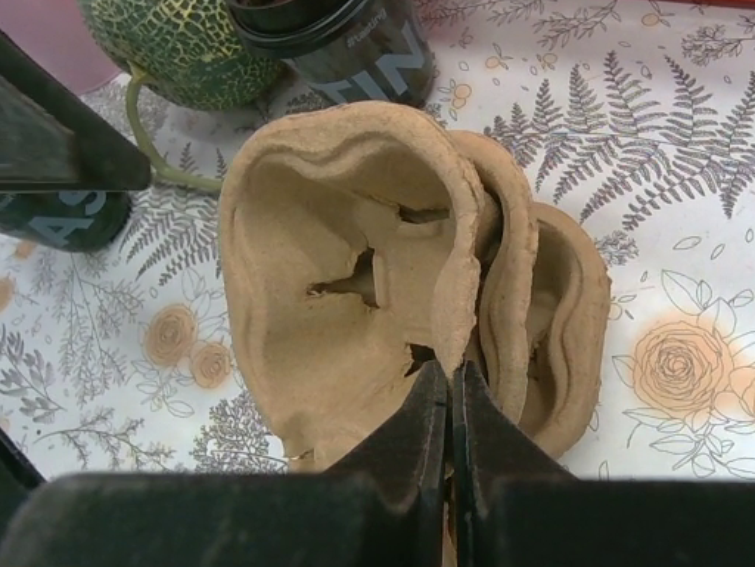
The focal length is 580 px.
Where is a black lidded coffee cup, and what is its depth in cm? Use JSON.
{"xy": [336, 14], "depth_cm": 25.1}
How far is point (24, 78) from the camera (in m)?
0.198
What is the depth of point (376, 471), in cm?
7.9
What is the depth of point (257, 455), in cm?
30.5
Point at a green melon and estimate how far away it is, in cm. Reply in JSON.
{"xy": [162, 21], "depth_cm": 29.8}
